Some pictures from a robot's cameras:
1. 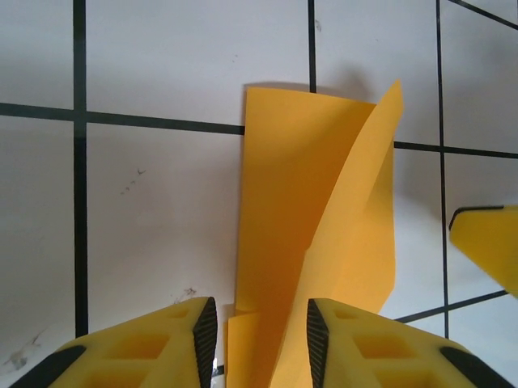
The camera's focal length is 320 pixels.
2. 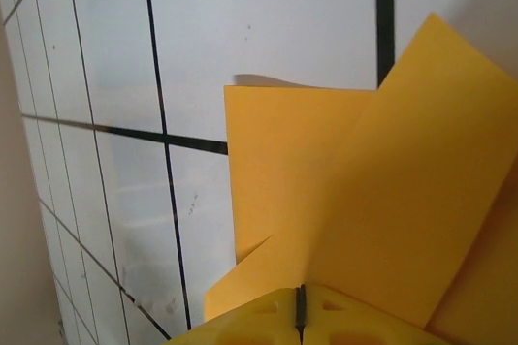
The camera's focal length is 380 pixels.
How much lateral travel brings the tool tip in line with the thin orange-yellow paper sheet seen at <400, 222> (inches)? 0.7 inches right
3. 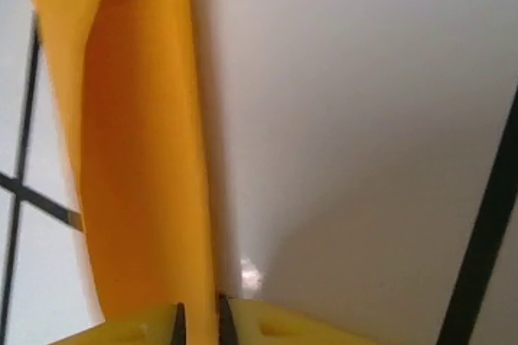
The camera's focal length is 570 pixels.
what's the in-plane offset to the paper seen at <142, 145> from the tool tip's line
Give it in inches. 0.5 inches left, 0.7 inches up
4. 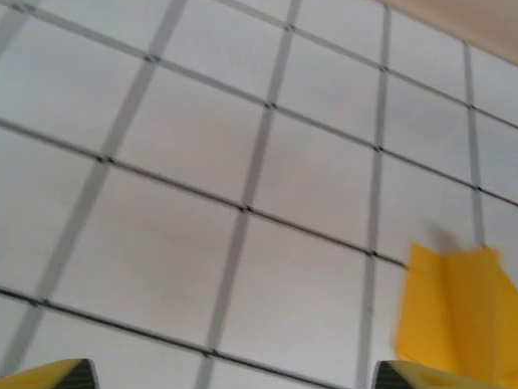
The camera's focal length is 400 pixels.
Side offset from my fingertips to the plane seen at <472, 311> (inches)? 6.7 inches right
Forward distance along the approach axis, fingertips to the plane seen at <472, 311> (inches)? 6.2 inches
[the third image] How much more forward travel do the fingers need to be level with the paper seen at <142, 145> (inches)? 1.2 inches
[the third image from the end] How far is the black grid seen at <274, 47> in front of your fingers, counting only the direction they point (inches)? 1.0 inches
